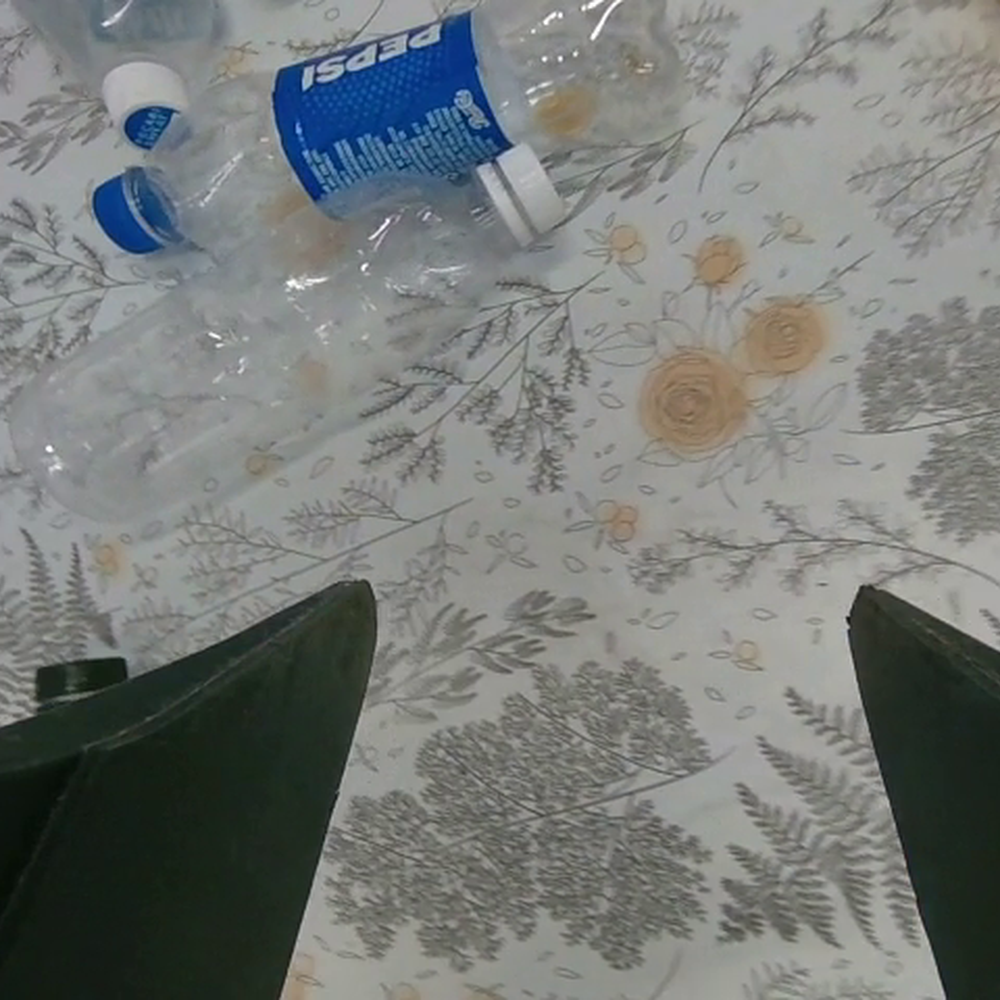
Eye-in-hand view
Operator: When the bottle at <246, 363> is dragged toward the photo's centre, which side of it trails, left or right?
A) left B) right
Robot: A
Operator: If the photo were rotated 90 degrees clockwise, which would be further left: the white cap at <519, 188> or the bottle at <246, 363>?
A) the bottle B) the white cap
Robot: A
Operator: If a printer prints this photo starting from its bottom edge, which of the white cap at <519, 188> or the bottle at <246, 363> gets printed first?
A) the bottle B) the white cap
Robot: A
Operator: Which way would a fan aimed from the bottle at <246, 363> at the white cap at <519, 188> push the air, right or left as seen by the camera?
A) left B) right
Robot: B
